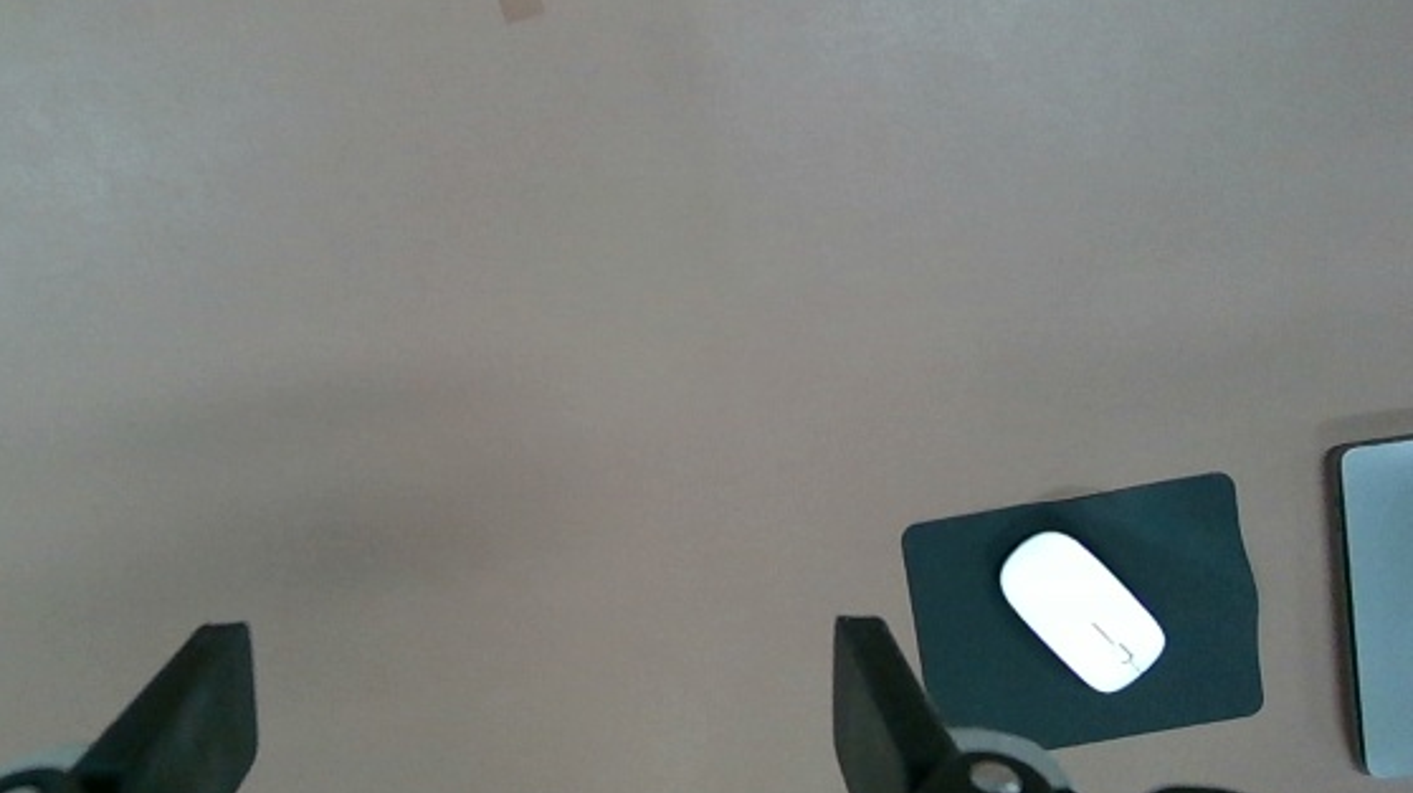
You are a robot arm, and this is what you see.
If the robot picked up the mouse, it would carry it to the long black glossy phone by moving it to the right in the frame.
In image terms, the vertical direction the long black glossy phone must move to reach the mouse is down.
